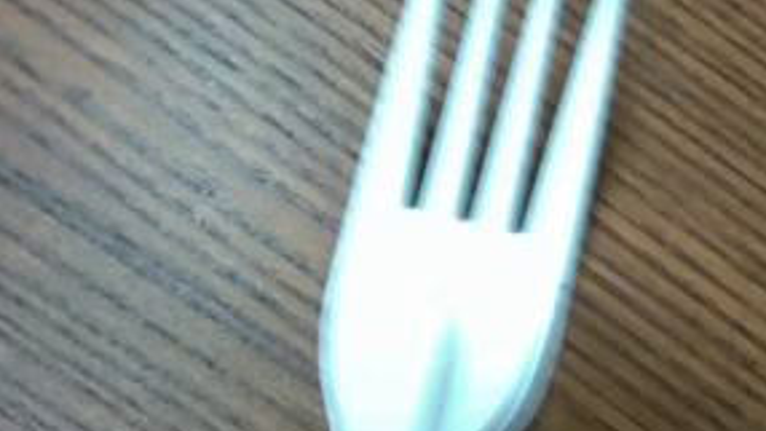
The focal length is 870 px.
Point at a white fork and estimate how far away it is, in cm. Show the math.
Location: (451, 271)
Edge pixels: (325, 295), (554, 350)
Size in the image = sqrt((554 - 325)^2 + (350 - 295)^2) = 236 px
Real size: about 2.8 cm
Distance = focal length * real size / size in the image = 870 * 2.8 / 236 = 10.3 cm
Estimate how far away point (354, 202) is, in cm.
10.5
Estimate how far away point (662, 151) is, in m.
0.109
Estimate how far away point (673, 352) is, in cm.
10.6
